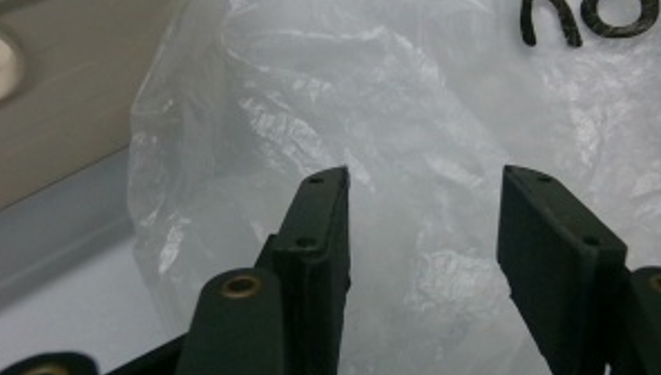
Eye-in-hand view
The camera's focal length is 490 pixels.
Report the depth value at point <70, 275>. A rough figure will do.
Answer:
6 inches, roughly.
In this picture, how far from the camera is the bag at pixel <382, 47>? A rough figure will do.
Answer:
Approximately 7 inches.
Point <333, 159> — depth? A rough figure will do.
Answer:
Close to 6 inches.
Compute the depth of point <409, 213> in camera coordinates. A rough figure will do.
Answer:
Looks like 6 inches.
What's the range from the camera to point <123, 338>? A rough figure will do.
Answer:
Roughly 6 inches from the viewpoint.
